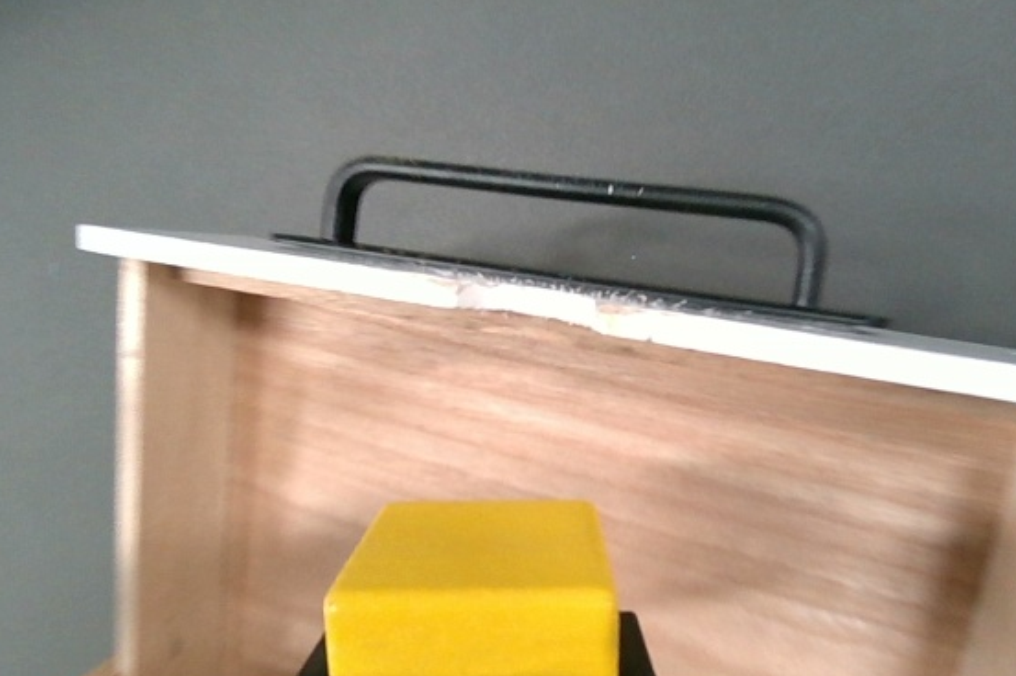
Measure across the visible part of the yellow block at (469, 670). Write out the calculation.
Real size ≈ 4.8 cm
Edge pixels: (329, 670), (616, 670)
Size in the image = 616 - 329 = 287 px
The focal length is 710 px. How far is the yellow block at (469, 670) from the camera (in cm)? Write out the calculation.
Depth = focal length × real size / size in the image = 710 × 4.8 / 287 = 11.9 cm
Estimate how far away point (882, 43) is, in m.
0.304
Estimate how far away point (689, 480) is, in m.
0.274
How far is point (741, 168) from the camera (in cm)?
33.2
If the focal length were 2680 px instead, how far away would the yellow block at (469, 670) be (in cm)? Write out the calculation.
Depth = focal length × real size / size in the image = 2680 × 4.8 / 287 = 44.8 cm
